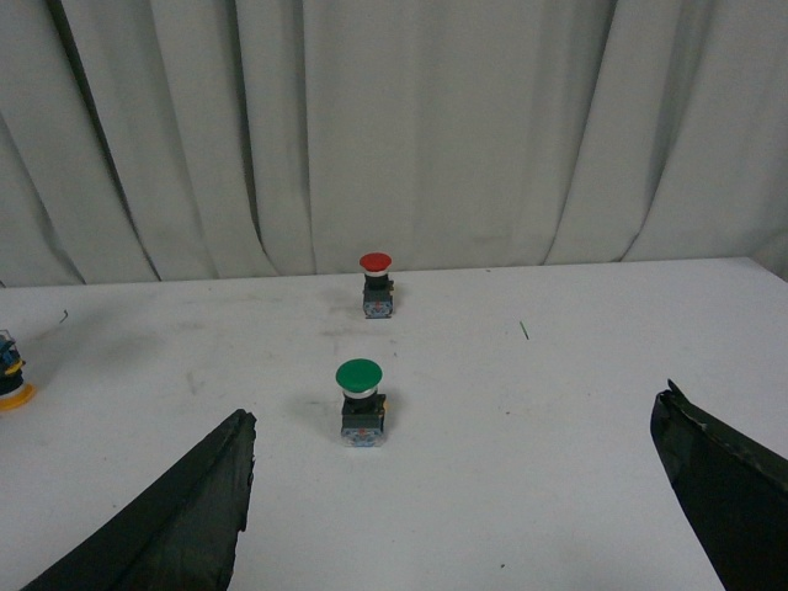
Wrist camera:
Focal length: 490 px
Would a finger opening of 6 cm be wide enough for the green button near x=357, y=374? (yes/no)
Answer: yes
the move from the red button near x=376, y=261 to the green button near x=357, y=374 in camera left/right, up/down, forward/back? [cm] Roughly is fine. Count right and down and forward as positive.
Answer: -1, +11, -18
